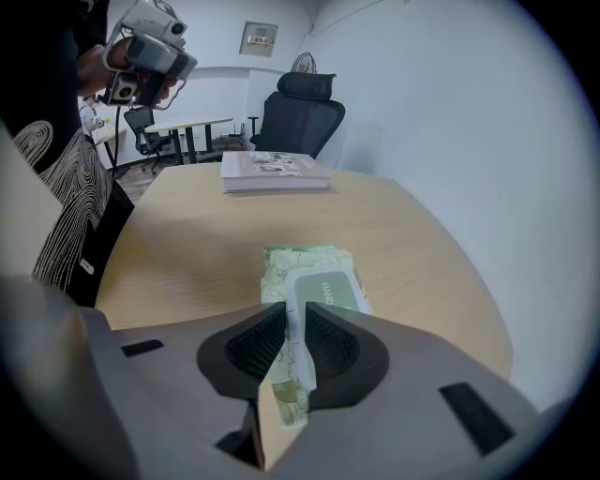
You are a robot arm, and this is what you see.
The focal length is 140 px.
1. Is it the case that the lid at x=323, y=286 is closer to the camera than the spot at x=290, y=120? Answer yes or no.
Yes
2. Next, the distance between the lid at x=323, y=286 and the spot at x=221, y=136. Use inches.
111.2 inches
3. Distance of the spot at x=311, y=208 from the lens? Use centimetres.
30.5 centimetres
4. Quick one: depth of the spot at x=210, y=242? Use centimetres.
19.7 centimetres
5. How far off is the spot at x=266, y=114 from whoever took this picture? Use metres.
0.728 metres
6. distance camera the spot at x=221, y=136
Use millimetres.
1927 millimetres
